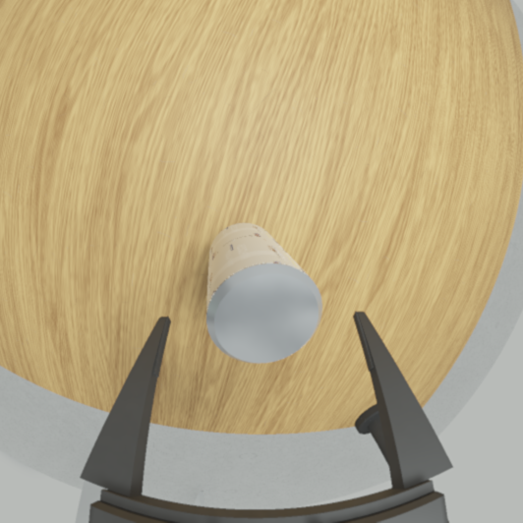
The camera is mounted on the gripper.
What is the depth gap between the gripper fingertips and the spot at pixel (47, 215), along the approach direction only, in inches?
3.8 inches
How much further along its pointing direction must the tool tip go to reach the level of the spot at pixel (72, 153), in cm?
12.5 centimetres
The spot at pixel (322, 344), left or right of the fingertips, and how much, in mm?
80 millimetres right
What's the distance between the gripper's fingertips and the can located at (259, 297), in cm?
1.9 centimetres
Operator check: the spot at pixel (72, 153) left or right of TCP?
Left
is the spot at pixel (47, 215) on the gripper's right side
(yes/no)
No
